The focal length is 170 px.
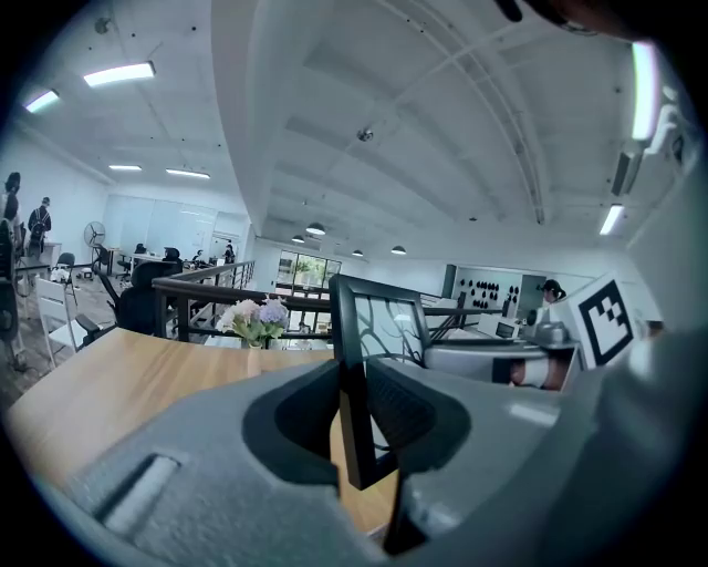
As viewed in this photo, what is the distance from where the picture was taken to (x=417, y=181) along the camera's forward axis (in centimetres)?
361.5

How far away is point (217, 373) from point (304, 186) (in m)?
5.030

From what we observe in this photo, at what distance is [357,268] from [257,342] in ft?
24.146

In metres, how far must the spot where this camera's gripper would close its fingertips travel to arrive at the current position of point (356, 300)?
0.041

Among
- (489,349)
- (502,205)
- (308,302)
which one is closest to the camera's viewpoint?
(489,349)

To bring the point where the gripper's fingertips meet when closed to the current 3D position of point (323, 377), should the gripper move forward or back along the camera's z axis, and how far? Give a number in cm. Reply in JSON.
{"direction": "back", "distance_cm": 2.3}

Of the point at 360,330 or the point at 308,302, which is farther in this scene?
the point at 308,302

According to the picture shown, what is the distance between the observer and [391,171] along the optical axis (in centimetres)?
345.7

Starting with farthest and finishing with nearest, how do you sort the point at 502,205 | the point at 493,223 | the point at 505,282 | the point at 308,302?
1. the point at 505,282
2. the point at 493,223
3. the point at 502,205
4. the point at 308,302

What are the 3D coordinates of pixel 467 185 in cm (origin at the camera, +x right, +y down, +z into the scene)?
(267.5, -224.0, 320.6)

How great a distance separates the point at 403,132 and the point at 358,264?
5.870m

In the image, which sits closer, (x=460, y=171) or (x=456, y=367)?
(x=456, y=367)

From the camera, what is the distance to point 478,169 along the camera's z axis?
263.8 centimetres

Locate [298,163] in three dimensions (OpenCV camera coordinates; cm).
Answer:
(-134.8, -279.9, 342.1)

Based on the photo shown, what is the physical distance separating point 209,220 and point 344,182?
3.951 meters

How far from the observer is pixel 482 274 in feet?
19.988

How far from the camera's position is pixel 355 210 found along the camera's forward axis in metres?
5.559

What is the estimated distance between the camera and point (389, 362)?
0.095m

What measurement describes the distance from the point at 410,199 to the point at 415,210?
2.125 feet

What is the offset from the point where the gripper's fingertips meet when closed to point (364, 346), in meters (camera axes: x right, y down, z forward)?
(-0.001, -0.006, 0.006)

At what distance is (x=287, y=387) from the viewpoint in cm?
6.7

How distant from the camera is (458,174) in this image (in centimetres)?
294.8

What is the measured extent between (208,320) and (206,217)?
401.1 cm

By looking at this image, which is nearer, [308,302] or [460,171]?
[308,302]

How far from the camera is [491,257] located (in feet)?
15.413

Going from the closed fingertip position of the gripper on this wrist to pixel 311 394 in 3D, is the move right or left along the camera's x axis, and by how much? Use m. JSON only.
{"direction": "left", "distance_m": 0.030}

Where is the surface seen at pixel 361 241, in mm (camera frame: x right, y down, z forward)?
(304, -1711, 7386)
